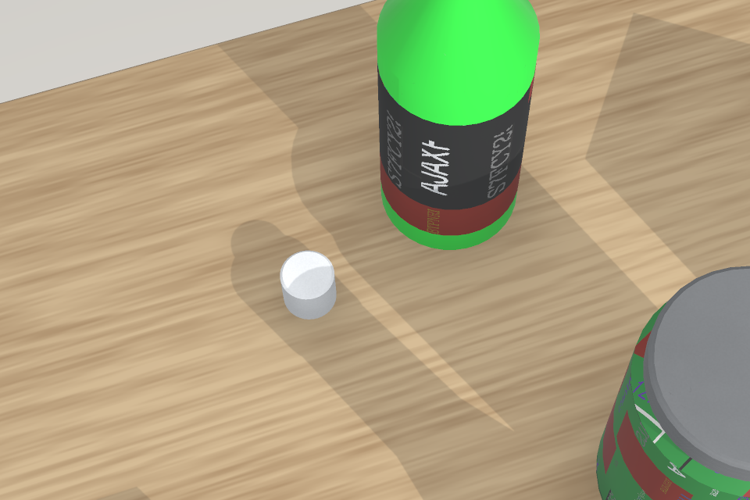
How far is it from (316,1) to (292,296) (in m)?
1.321

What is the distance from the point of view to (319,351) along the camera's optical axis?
659 millimetres

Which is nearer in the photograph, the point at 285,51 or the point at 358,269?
the point at 358,269

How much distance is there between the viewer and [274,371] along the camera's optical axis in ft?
2.148

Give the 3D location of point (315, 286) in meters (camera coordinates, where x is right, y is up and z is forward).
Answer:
(-0.027, -0.017, 0.647)

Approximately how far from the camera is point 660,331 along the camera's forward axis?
0.517 m

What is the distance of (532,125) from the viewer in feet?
2.337

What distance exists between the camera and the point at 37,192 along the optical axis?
70.0cm

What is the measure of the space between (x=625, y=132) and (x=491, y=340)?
0.436 ft

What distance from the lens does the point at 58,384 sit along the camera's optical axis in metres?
0.654

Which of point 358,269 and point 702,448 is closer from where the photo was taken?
point 702,448

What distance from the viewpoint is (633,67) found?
0.727 m

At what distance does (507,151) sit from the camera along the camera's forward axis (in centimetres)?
61.7

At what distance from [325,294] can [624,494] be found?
6.40 inches

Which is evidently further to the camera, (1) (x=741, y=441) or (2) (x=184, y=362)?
(2) (x=184, y=362)

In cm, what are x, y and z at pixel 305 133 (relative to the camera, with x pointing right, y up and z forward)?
(-3.5, 5.8, 71.2)

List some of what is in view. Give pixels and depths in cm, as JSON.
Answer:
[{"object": "cylinder", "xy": [308, 284], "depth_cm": 64.7}]
